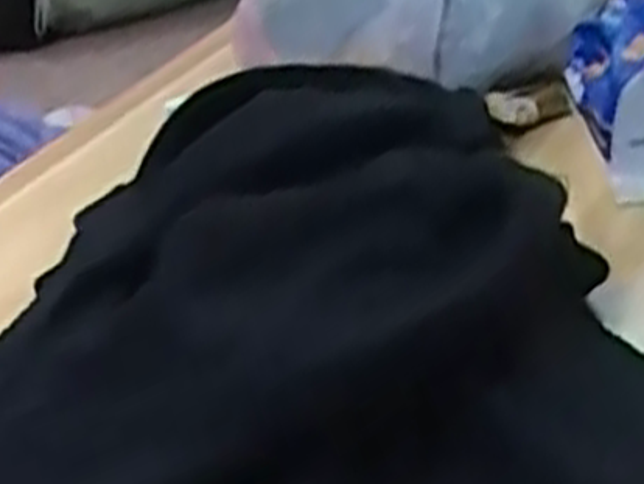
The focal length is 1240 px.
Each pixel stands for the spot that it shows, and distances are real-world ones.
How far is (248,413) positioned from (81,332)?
10.9 cm

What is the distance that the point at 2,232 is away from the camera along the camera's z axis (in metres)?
0.758

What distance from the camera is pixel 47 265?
2.277ft

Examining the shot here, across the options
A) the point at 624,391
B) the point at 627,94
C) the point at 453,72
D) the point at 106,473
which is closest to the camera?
the point at 106,473

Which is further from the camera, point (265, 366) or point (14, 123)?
point (14, 123)

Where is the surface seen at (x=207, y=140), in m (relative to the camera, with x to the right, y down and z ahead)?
(-0.058, -0.051, 0.627)

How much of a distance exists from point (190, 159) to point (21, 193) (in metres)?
0.204

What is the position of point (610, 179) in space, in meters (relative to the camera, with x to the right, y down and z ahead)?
(0.158, -0.034, 0.698)

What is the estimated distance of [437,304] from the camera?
0.507m

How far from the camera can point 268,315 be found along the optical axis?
0.507 meters

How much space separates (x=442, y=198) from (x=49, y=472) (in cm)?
20.7

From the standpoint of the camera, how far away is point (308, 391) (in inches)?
19.23

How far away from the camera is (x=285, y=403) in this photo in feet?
1.600

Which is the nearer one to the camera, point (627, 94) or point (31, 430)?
point (31, 430)

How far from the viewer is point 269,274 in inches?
20.49

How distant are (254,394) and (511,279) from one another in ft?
0.392

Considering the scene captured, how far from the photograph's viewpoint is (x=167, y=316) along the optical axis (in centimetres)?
51.9

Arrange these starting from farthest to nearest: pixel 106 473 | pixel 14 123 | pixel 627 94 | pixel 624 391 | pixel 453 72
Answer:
pixel 14 123 > pixel 453 72 > pixel 627 94 > pixel 624 391 > pixel 106 473

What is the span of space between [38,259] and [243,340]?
0.740 feet

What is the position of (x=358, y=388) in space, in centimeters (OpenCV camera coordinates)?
(1.4, 5.8, 48.7)

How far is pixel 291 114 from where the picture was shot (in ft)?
2.158

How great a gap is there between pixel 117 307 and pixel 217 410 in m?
0.090

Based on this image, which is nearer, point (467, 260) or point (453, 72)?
point (467, 260)
